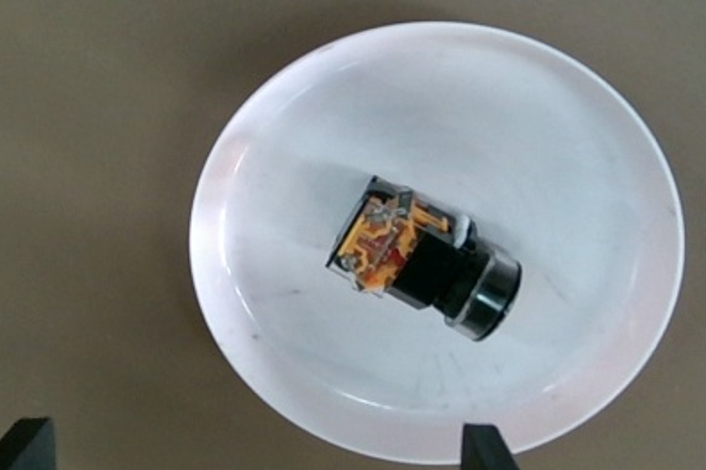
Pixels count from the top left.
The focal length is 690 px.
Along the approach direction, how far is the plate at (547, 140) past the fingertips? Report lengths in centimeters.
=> Looks like 10.0 cm.
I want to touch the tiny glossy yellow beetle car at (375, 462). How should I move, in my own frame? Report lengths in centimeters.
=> I don't see the tiny glossy yellow beetle car anywhere in the frame.
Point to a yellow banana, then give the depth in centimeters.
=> No yellow banana in view, so I can't say.
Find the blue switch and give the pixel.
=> No blue switch in view, so I can't say.
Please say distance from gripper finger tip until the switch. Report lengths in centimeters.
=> Roughly 10.7 cm.
